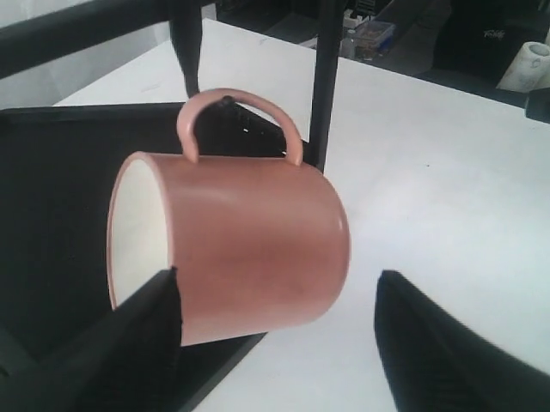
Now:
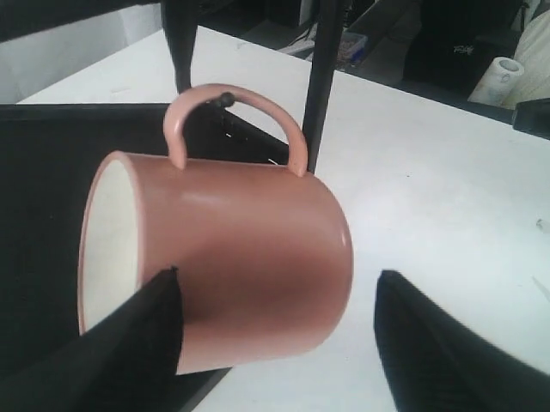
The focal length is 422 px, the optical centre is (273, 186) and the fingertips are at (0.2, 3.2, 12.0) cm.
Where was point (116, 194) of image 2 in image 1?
[138, 191]
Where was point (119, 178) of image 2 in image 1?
[140, 176]
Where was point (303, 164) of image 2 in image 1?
[299, 155]
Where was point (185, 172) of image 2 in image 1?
[197, 167]
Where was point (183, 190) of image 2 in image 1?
[196, 183]
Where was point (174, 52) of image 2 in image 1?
[182, 64]
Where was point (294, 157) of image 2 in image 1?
[291, 150]
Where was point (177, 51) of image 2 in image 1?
[185, 63]
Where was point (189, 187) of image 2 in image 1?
[201, 181]
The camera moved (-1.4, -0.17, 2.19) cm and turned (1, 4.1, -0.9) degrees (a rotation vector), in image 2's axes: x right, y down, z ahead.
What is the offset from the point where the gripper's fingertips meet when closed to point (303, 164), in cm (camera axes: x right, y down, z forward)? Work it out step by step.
In image 1: (299, 155)
Lens distortion: small
Without the rotation = (299, 155) rotated by (-1, -4.1, 0.9) degrees = (269, 163)
Shift in x = 269 − 303 = -34 px
Pixels from centre = 269 − 273 = -4 px
Depth = (focal length × move right − pixels from centre × move ahead) / shift = (422 × (-1.4) − (-4) × 2.19) / (-34) = (-590.8 − (-8.76)) / (-34) = -582.04 / (-34) = 17.1 cm
Right of the camera = (x − centre x) × depth / focal length = (303 − 273) × 17.1 / 422 = 1.2 cm
Down from the camera = (y − centre y) × depth / focal length = (164 − 186) × 17.1 / 422 = -0.9 cm
From the fingertips = (right, down, depth) − fingertips = (1.2, -0.9, 17.1) − (0.2, 3.2, 12.0) = (1.0, -4.1, 5.1) cm
Between the fingers? no
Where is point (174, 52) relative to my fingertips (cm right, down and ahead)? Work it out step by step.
In image 1: (182, 64)
Lens distortion: small
Without the rotation = (182, 64) rotated by (-1, -4.1, 0.9) degrees = (152, 68)
Shift in x = 152 − 174 = -22 px
Pixels from centre = 152 − 273 = -121 px
Depth = (focal length × move right − pixels from centre × move ahead) / shift = (422 × (-1.4) − (-121) × 2.19) / (-22) = (-590.8 − (-264.99)) / (-22) = -325.81 / (-22) = 14.8 cm
Right of the camera = (x − centre x) × depth / focal length = (174 − 273) × 14.8 / 422 = -3.5 cm
Down from the camera = (y − centre y) × depth / focal length = (52 − 186) × 14.8 / 422 = -4.7 cm
From the fingertips = (right, down, depth) − fingertips = (-3.5, -4.7, 14.8) − (0.2, 3.2, 12.0) = (-3.7, -7.9, 2.8) cm
Between the fingers? no
